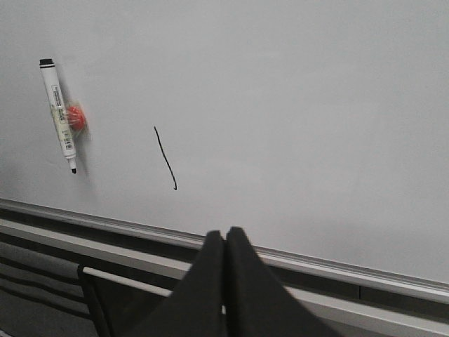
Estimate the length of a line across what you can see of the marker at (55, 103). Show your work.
Real span: about 13.5 cm
Opposite edges: (45, 59), (73, 172)
Apparent span = sqrt((73 - 45)^2 + (172 - 59)^2) = 116 px
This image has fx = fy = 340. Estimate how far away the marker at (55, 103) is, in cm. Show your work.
Depth = focal length * real span / apparent span = 340 * 13.5 / 116 = 39.6 cm
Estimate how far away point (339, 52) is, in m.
0.265
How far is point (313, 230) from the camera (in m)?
0.338
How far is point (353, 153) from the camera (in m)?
0.291
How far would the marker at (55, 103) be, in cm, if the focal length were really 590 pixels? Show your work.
Depth = focal length * real span / apparent span = 590 * 13.5 / 116 = 68.7 cm
